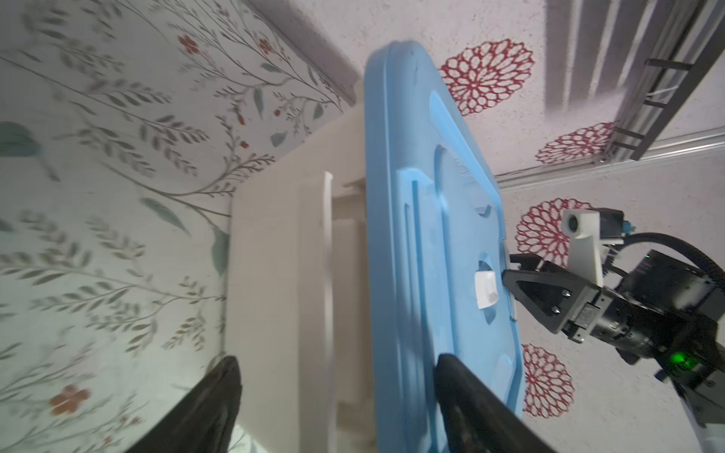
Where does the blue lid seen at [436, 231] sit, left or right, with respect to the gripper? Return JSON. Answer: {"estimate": "right"}
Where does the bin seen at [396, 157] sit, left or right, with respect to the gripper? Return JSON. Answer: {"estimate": "right"}
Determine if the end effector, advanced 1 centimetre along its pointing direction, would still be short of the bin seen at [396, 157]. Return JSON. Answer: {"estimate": true}
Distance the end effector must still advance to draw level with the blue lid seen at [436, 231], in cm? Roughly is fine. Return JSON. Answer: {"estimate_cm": 4}
